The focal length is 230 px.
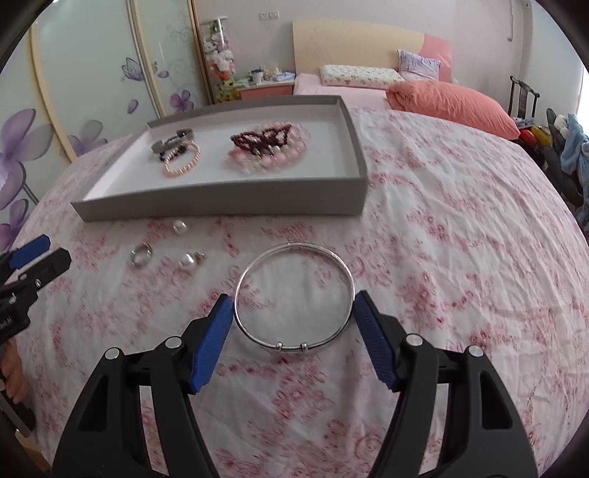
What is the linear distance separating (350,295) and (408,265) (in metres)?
0.045

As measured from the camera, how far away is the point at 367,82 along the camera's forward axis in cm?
129.3

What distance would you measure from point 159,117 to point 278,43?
1216 mm

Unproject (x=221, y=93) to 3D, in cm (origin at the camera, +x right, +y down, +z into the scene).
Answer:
(-66.7, -132.8, 168.4)

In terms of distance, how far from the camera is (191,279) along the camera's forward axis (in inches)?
5.51

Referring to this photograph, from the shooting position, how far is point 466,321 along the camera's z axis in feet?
0.340

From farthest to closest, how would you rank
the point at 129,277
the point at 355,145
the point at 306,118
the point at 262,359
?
the point at 306,118, the point at 355,145, the point at 129,277, the point at 262,359

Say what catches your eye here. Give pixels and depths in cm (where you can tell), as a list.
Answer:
- grey tray [221, 208]: 16.5 cm
- thin silver bangle [295, 298]
- silver ring [142, 254]
- peach pearl bracelet [182, 162]

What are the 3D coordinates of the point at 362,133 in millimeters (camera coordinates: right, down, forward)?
(84, -131, 252)

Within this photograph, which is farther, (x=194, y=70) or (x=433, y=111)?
(x=194, y=70)

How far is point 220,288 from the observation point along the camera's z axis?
0.443 ft

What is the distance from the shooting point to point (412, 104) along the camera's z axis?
31.06 inches

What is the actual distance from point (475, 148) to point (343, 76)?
4.910ft

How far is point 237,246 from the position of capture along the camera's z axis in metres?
0.155

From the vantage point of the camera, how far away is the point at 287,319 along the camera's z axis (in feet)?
0.394

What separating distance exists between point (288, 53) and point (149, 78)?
1205 mm

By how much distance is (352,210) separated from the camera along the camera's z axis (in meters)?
0.158

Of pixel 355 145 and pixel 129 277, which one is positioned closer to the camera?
pixel 129 277
